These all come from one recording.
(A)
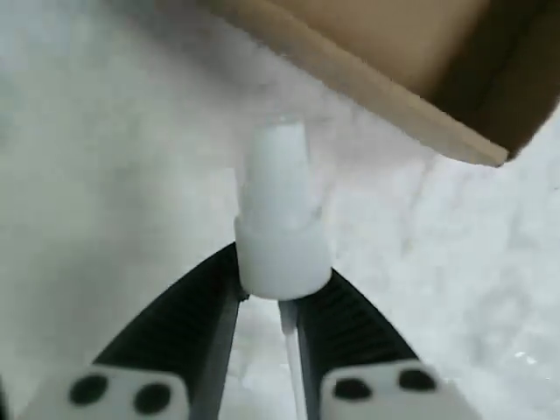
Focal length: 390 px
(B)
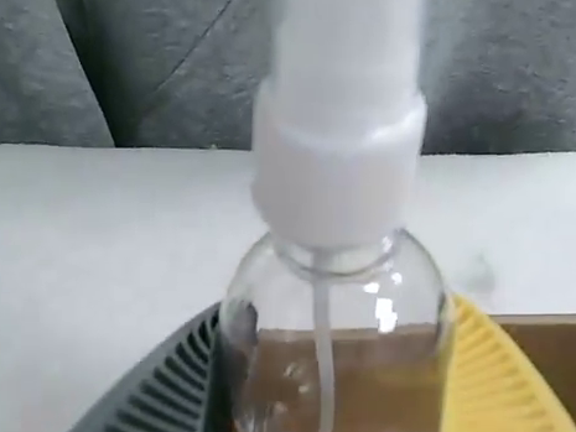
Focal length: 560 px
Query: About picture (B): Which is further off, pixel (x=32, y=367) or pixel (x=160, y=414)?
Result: pixel (x=32, y=367)
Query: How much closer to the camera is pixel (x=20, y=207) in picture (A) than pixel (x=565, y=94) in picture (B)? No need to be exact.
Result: 14cm
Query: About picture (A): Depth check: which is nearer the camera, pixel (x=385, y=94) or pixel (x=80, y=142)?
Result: pixel (x=385, y=94)
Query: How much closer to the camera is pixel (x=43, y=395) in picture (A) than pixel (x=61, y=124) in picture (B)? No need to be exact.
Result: 24cm
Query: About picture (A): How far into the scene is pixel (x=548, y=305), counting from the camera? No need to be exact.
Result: 19cm
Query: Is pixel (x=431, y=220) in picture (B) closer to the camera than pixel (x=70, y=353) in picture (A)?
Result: no
